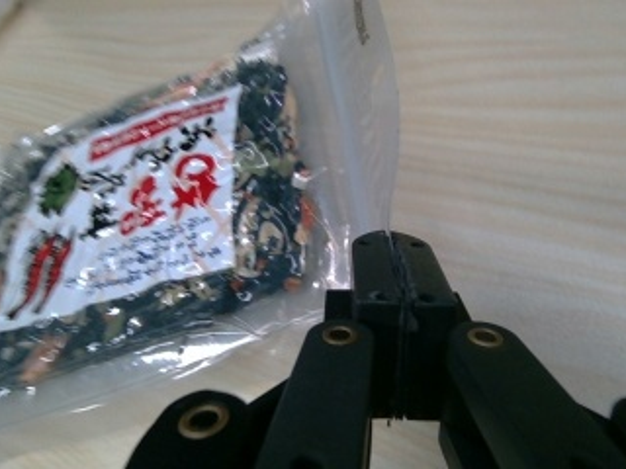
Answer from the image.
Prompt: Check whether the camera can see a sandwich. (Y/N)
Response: N

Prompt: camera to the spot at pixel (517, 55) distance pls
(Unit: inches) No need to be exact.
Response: About 6in

